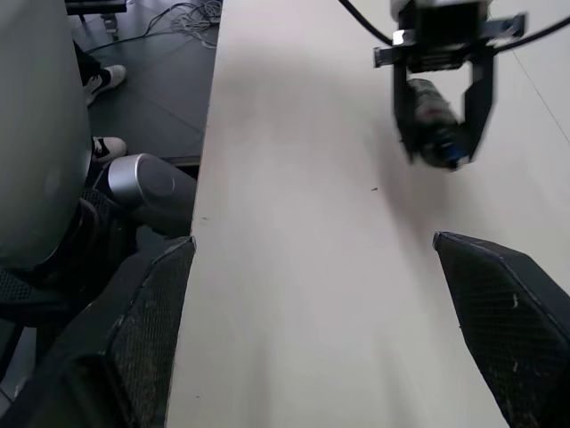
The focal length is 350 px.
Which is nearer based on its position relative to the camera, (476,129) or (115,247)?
(476,129)

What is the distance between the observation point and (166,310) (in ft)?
0.26

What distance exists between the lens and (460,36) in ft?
0.68

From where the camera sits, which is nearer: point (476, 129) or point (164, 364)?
point (164, 364)

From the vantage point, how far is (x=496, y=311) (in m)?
0.07

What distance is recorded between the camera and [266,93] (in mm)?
378

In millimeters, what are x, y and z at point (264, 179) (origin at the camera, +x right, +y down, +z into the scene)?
(-15, -31, 314)

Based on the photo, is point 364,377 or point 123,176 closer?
point 364,377

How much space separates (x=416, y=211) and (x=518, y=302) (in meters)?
0.24

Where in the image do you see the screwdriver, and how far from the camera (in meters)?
[437,125], 0.223 meters

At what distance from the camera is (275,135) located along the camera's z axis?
34.4cm

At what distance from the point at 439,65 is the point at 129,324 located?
10.01 inches

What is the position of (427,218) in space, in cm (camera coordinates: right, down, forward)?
(12.3, 0.4, 29.6)

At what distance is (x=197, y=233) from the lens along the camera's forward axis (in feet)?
0.93

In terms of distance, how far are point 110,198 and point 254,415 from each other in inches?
12.28

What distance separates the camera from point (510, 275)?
70 mm

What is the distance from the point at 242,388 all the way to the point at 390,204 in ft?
0.61

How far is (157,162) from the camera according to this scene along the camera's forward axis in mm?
459
